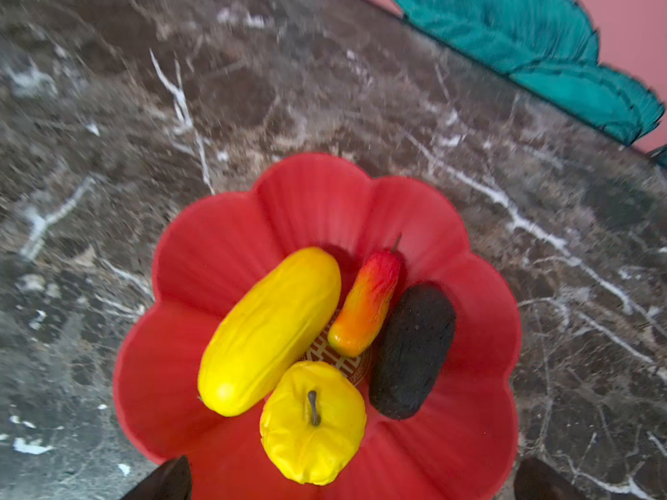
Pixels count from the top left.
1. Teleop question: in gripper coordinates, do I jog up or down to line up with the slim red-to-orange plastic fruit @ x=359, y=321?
down
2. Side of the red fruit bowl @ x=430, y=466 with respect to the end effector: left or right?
right
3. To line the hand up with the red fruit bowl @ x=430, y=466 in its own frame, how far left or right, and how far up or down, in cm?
right: 5.5 / down: 11.0
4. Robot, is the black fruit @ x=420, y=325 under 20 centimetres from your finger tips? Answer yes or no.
yes
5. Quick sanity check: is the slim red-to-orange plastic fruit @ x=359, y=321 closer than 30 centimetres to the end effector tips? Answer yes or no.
yes
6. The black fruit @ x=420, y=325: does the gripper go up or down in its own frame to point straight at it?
down
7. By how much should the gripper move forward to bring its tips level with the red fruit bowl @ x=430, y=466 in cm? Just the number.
8.3
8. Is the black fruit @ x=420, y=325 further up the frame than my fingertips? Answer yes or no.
yes
